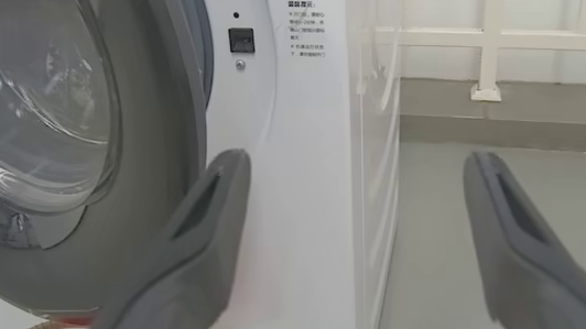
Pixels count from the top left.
**Question:** Which sits further from the lens, pixel [46, 31] or pixel [415, 265]?
**Answer:** pixel [415, 265]

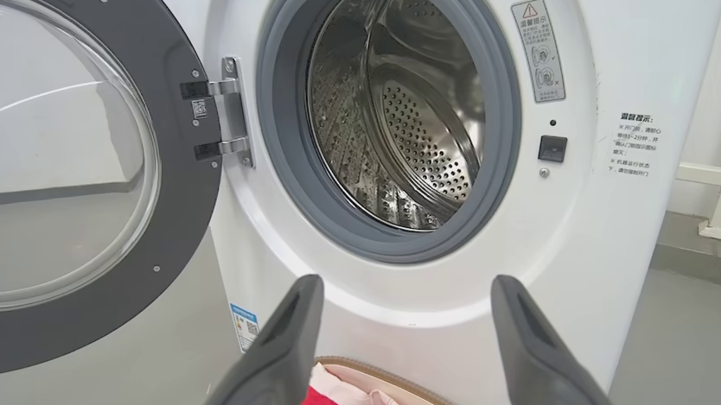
**Question:** Which sits further from the lens, the hinge at [235, 116] or the drum at [394, 107]?
**Answer:** the drum

